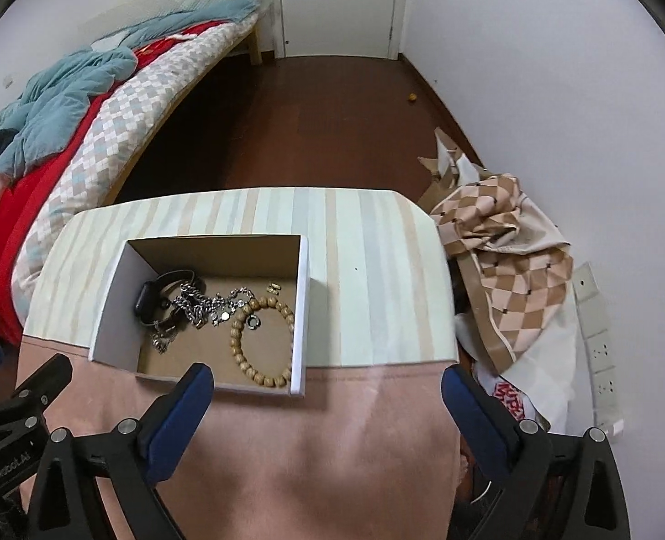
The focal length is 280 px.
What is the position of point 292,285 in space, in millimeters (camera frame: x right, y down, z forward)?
(-39, 15, 275)

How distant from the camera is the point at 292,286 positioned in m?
0.27

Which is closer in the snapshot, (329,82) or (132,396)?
(132,396)

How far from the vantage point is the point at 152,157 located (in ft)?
3.48

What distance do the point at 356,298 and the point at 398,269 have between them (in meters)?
0.06

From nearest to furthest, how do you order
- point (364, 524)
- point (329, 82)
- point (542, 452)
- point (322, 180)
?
point (542, 452), point (364, 524), point (322, 180), point (329, 82)

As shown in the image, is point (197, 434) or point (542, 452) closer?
point (542, 452)

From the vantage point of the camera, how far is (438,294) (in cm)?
27.3

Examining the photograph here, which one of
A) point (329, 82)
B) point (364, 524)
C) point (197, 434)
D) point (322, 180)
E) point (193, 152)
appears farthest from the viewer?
point (329, 82)

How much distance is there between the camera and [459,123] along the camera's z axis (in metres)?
1.11

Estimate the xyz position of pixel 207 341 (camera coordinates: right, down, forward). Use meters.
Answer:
(-0.120, 0.067, 0.244)

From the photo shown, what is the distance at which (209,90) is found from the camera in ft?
4.65

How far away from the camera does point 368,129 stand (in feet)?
3.83

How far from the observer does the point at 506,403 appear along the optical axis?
1.507 ft

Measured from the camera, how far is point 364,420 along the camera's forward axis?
0.22 m

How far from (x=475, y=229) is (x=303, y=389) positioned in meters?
0.54

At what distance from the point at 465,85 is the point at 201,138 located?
1240 mm

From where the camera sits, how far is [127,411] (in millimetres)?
202

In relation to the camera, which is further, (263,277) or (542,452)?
(263,277)

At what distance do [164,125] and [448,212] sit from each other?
1488 mm

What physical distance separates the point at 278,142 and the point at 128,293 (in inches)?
41.00

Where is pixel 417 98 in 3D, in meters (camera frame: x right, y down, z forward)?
(0.499, -1.011, 1.377)

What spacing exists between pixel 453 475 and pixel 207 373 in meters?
0.24
